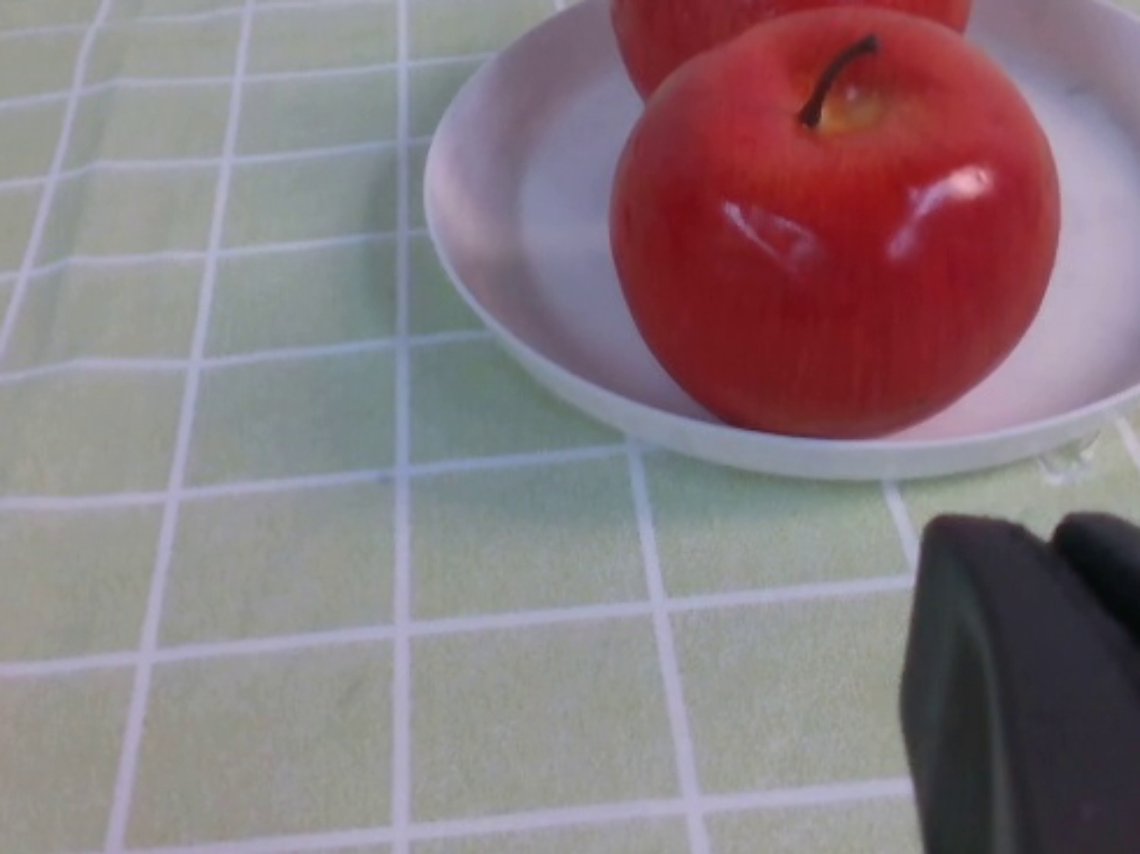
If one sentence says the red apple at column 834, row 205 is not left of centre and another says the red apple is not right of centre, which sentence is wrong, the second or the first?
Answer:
the second
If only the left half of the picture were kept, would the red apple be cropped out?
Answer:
yes
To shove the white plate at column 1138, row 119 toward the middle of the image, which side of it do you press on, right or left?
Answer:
right
